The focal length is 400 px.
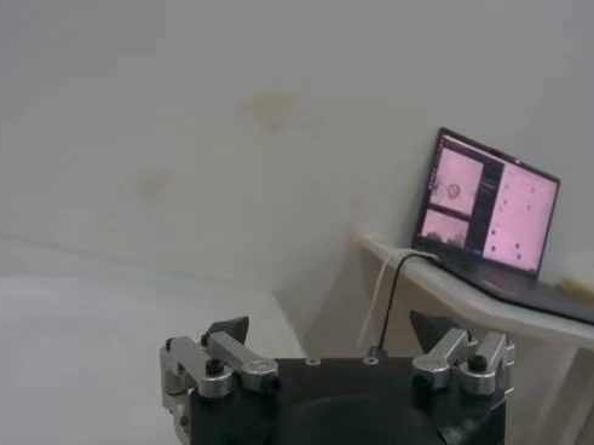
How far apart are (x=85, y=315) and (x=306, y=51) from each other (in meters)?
0.55

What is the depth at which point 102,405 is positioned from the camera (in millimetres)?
341

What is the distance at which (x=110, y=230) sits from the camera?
2.212 feet

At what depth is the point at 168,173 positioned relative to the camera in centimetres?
68.4

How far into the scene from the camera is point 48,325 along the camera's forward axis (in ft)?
1.41

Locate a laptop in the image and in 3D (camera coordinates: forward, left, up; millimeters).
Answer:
[486, 206], at (868, -424, 36)

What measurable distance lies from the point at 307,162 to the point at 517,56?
0.53 meters

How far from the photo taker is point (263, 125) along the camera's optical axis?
71.6 cm

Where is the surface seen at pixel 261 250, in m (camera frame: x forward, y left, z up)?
(0.760, 0.065, -0.054)

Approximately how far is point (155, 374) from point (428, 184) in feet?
2.08

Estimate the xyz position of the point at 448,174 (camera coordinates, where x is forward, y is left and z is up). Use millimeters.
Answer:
(834, -322, 101)

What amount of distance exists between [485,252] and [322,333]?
15.93 inches

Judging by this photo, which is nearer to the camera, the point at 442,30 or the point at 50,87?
the point at 50,87

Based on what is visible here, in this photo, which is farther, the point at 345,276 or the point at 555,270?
the point at 555,270

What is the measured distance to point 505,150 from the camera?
0.89 m

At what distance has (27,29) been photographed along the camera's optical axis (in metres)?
0.60

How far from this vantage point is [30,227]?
2.096ft

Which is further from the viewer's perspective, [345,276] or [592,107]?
[592,107]
